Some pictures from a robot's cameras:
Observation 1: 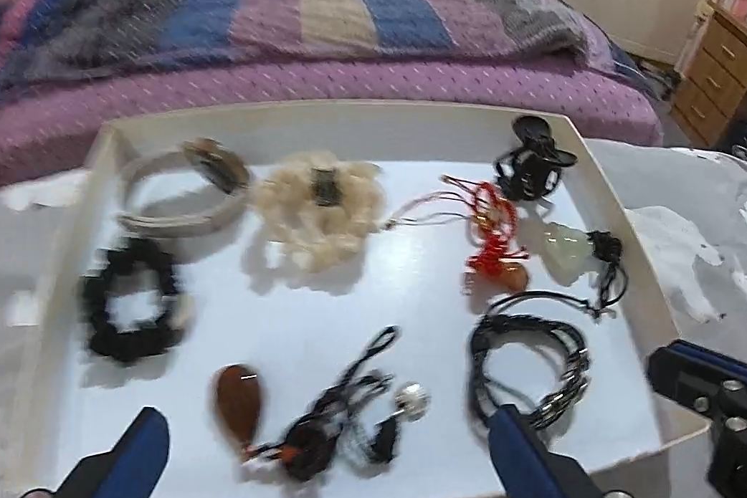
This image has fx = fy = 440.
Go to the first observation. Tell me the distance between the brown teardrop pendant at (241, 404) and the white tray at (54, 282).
4.5 in.
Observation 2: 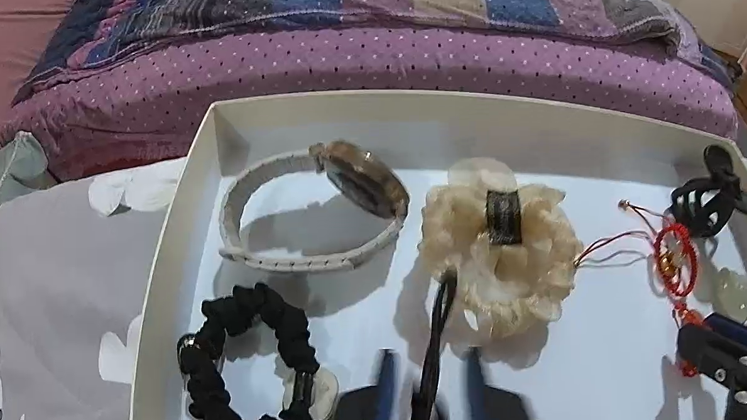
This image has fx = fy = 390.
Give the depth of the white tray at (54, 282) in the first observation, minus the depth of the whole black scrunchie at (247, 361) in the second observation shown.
2.0 in.
